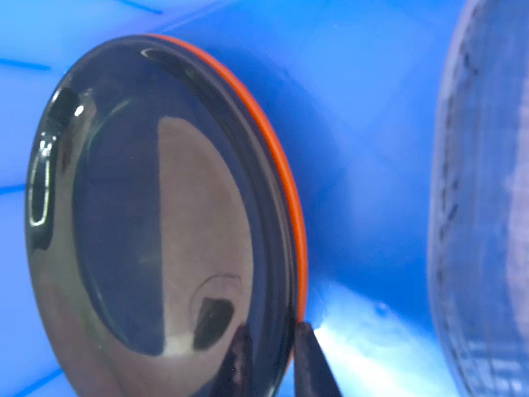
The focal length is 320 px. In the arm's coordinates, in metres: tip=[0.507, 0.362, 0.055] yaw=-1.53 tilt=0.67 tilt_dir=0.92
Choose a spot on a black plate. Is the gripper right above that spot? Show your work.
Black plate: at (148, 203)
Spot straight below the gripper: (267, 341)
Error right in the image ≈ -0.064 m
Error up in the image ≈ 0.032 m
Image right, in the arm's axes = (cos(yaw), sin(yaw)) = (cos(-1.53), sin(-1.53)) = (0.041, -0.999)
Image up, in the arm's axes = (-sin(yaw), cos(yaw)) = (0.999, 0.041)
Move = error right · image right + error up · image up = -0.064 · (0.041, -0.999) + 0.032 · (0.999, 0.041) = (0.029, 0.065) m
Target = tip + move = (0.507, 0.362) + (0.029, 0.065) = (0.536, 0.427) m
Distance to move = √(0.029² + 0.065²) = 0.071 m
Lined up (within 0.02 m)? 0.071 ≥ 0.02, so no
